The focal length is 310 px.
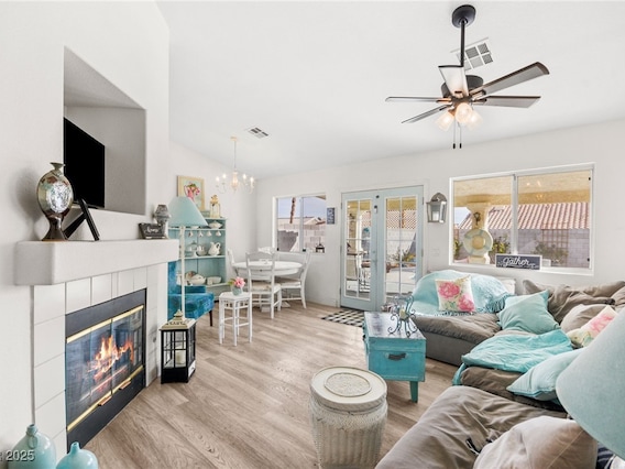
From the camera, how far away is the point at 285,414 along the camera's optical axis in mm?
2160

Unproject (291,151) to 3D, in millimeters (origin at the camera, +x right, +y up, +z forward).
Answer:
(-335, 1338, 4964)

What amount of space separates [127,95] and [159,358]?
2.10 m

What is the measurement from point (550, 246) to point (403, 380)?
2.63m

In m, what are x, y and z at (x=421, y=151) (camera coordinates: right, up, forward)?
(1.59, 1.20, 4.38)

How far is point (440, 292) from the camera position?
3546mm

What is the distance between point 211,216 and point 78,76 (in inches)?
148

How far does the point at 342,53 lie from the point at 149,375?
3113mm

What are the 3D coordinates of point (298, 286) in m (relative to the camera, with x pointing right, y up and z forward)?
(-0.23, -0.90, 5.30)

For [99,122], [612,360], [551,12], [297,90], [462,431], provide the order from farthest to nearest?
[297,90], [99,122], [551,12], [462,431], [612,360]

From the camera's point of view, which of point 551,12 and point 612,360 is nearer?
point 612,360

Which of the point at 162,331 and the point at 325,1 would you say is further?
the point at 162,331

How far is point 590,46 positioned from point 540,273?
234 centimetres

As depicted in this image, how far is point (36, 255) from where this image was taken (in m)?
1.34

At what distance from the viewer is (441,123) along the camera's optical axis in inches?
88.0

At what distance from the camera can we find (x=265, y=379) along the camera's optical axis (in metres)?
2.67

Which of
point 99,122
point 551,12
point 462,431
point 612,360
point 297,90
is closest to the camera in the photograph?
point 612,360

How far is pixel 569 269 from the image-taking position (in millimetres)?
3375

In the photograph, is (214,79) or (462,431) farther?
(214,79)

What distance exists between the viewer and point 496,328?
299cm

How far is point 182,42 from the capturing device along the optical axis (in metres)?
2.79

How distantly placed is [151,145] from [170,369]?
5.99 feet

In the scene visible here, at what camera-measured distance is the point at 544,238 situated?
3558 millimetres
